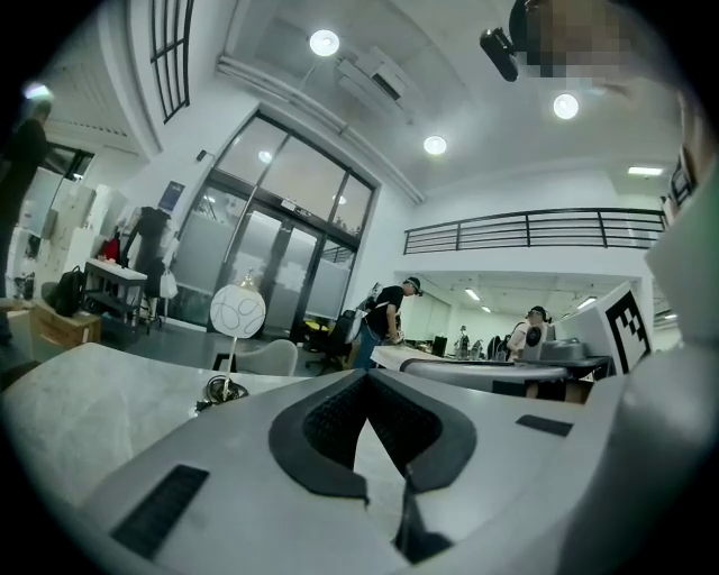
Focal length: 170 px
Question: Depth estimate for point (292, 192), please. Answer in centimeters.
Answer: 301.0 centimeters.

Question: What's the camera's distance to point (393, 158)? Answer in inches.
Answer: 143.6 inches.

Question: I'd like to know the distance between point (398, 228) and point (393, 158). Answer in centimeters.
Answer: 182.1 centimeters.

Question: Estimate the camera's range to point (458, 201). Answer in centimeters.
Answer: 363.7 centimeters.

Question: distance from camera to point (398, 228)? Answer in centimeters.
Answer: 441.4 centimeters.

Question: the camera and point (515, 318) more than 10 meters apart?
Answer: No.

